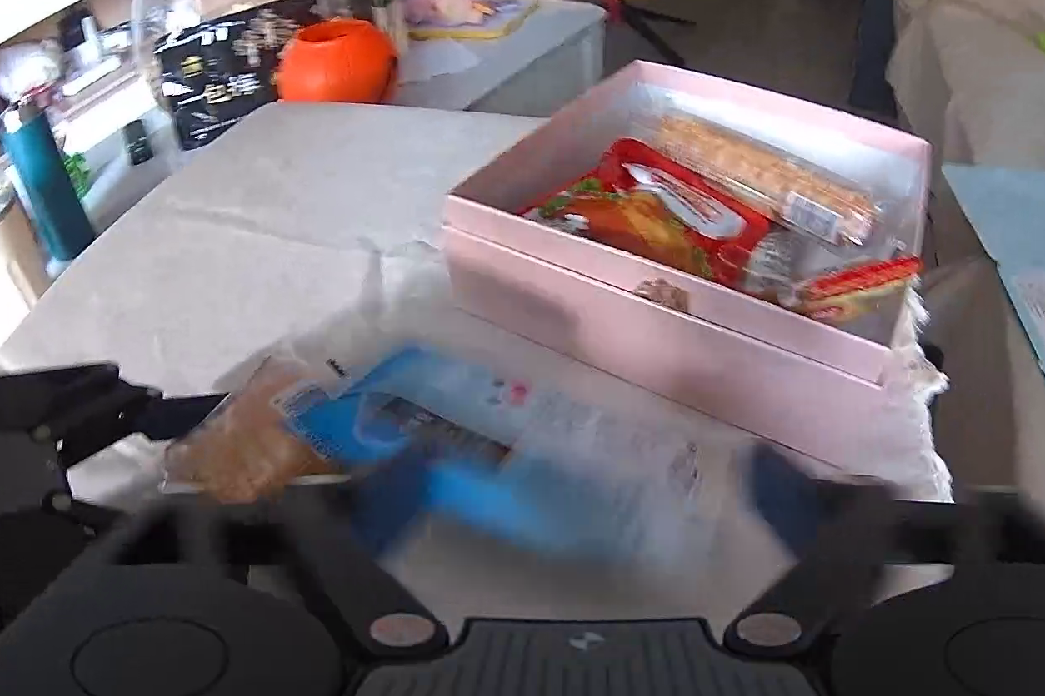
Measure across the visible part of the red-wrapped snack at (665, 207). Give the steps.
Physical size ≈ 9.8 cm
Endpoints: (581, 178), (759, 240)
Apparent size = √((759 - 581)² + (240 - 178)²) = 188 px
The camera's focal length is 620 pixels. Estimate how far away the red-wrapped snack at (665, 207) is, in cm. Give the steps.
Depth = focal length × physical size / apparent size = 620 × 9.8 / 188 = 32.3 cm
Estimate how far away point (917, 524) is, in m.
0.075
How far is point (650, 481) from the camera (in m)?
0.232
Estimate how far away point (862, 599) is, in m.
0.060
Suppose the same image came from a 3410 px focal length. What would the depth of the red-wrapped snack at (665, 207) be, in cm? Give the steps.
Depth = focal length × physical size / apparent size = 3410 × 9.8 / 188 = 177.8 cm
